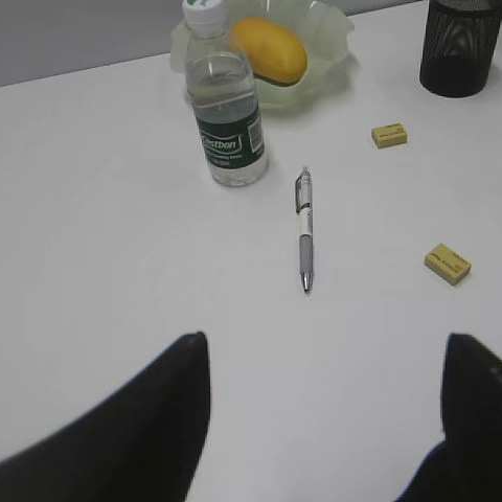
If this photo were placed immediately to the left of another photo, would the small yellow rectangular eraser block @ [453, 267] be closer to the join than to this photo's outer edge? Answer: yes
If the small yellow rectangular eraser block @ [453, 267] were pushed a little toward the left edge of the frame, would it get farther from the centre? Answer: no
